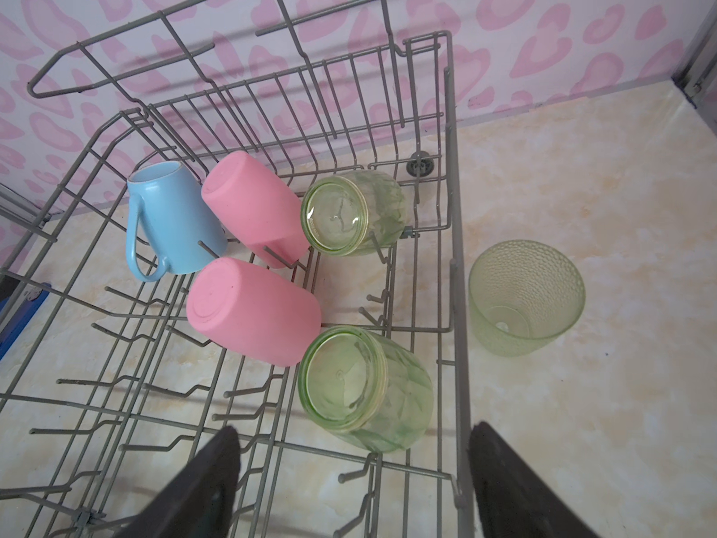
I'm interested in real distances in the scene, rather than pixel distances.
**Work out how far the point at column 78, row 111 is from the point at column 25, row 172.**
approximately 0.233 meters

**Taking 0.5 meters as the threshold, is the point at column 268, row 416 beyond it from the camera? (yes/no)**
no

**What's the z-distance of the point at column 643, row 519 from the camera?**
approximately 0.226 meters

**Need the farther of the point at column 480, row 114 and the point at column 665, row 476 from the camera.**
the point at column 480, row 114

